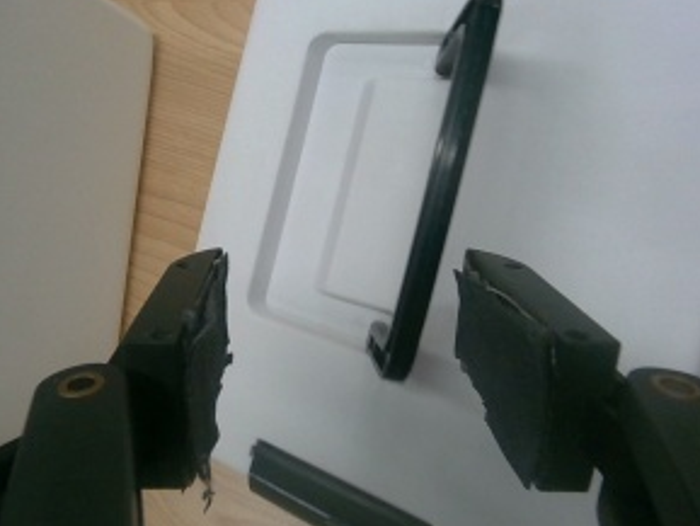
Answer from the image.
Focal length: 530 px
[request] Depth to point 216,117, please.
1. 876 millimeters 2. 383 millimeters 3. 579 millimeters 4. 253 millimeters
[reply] 4.
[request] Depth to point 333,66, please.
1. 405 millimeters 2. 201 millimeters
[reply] 2.
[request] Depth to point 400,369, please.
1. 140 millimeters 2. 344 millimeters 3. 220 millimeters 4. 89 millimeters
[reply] 1.
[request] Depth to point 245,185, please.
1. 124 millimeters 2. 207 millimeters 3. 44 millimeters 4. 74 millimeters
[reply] 2.
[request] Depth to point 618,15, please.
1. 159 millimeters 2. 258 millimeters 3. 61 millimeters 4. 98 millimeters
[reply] 1.
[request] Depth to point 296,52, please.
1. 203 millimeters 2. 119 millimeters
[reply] 1.
